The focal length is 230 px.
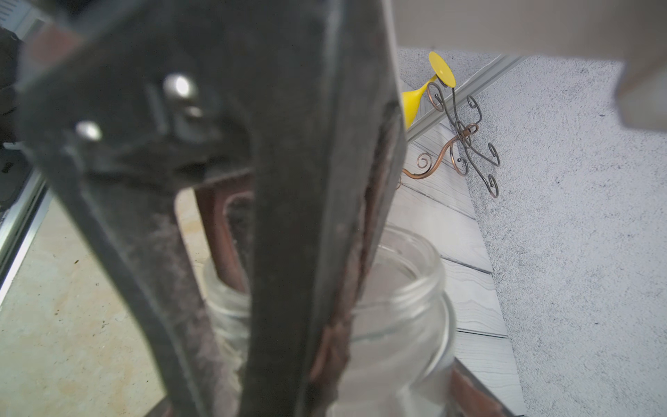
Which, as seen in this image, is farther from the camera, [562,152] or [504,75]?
[504,75]

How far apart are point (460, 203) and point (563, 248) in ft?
0.704

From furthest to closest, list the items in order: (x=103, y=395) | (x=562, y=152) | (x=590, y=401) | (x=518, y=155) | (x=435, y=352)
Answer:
(x=518, y=155), (x=562, y=152), (x=590, y=401), (x=103, y=395), (x=435, y=352)

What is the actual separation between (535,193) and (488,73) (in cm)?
28.6

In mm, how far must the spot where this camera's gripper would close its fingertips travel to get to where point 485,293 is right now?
564

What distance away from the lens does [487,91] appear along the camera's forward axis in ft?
1.885

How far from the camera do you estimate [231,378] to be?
6.9 cm

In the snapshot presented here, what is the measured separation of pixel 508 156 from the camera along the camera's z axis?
52.8 cm

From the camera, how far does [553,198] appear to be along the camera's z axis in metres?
0.454

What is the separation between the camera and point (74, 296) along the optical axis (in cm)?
30.4

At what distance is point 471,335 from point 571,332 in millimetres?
164

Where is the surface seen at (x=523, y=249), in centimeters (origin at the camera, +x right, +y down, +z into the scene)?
(40.3, 5.2, 48.4)

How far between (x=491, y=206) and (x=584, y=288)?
0.692 feet

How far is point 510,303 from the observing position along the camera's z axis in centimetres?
48.7

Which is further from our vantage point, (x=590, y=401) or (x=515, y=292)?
(x=515, y=292)

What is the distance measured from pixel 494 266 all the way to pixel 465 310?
11.4 cm

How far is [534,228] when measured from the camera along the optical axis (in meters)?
0.473

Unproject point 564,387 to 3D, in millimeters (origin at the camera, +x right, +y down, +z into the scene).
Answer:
(400, 262, 396)

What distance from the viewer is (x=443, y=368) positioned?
8.3 cm

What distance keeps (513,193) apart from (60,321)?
0.792m

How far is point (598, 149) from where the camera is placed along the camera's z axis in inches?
16.24

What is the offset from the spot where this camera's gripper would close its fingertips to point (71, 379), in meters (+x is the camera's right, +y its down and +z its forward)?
(-0.315, 0.127, 0.187)

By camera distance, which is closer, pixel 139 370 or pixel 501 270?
pixel 139 370

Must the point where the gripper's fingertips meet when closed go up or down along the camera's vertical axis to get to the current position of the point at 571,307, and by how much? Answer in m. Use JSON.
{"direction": "down", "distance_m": 0.089}

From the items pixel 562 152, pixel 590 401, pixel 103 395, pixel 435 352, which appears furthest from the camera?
pixel 562 152

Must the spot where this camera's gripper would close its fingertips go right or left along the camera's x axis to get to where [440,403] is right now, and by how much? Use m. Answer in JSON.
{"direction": "right", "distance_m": 0.039}

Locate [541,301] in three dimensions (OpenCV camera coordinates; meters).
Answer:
(0.407, 0.141, 0.447)
